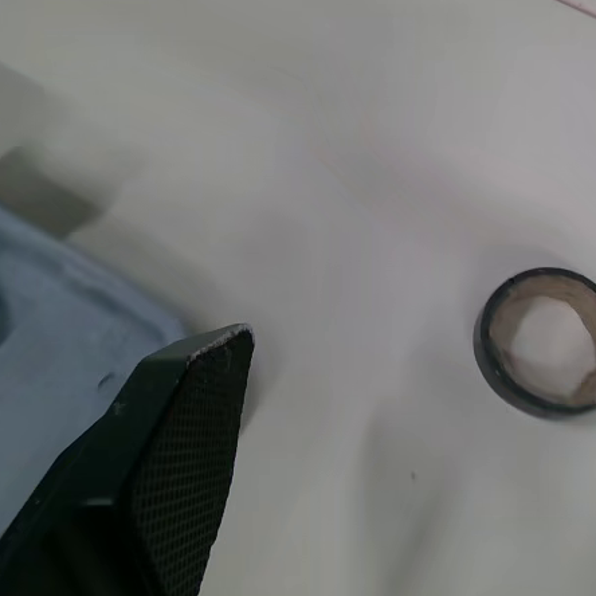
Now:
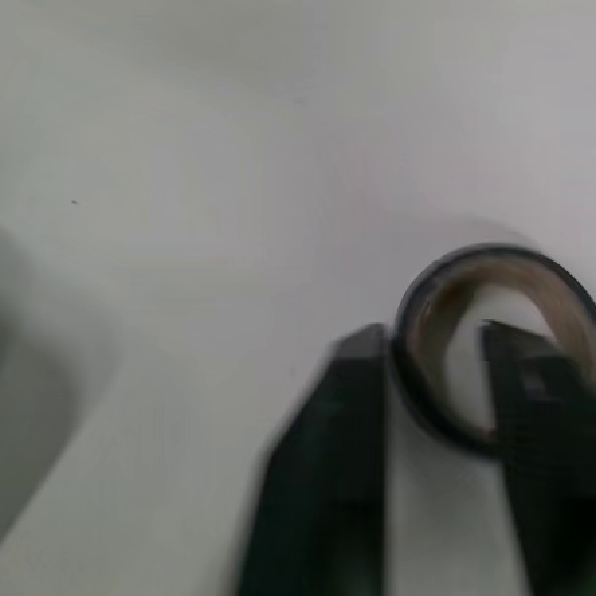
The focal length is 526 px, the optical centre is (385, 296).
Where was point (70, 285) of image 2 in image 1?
[257, 304]
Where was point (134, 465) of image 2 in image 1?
[306, 425]
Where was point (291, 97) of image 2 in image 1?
[396, 171]
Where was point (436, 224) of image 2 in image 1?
[502, 264]
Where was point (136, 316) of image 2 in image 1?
[301, 326]
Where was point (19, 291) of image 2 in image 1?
[224, 309]
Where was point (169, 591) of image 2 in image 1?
[333, 506]
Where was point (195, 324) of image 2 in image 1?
[340, 332]
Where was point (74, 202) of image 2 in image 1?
[254, 247]
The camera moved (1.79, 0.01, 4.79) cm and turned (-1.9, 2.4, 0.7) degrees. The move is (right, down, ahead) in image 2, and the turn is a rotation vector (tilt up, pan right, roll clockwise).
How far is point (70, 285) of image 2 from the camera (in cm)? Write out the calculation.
In image 1: (257, 304)
Lens distortion: small
Corrected for the turn = (257, 304) rotated by (1.9, -2.4, -0.7) degrees = (233, 288)
Shift in x = 233 - 70 = 163 px
Pixels from centre = 233 - 385 = -152 px
Depth = (focal length * move right - pixels from centre * move ahead) / shift = (526 * 1.79 - (-152) * 4.79) / 163 = (941.54 - (-728.08)) / 163 = 1669.62 / 163 = 10.2 cm
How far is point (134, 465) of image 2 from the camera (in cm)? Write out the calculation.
In image 1: (306, 425)
Lens distortion: small
Corrected for the turn = (306, 425) rotated by (1.9, -2.4, -0.7) degrees = (285, 409)
Shift in x = 285 - 134 = 151 px
Pixels from centre = 285 - 385 = -100 px
Depth = (focal length * move right - pixels from centre * move ahead) / shift = (526 * 1.79 - (-100) * 4.79) / 151 = (941.54 - (-479)) / 151 = 1420.54 / 151 = 9.4 cm
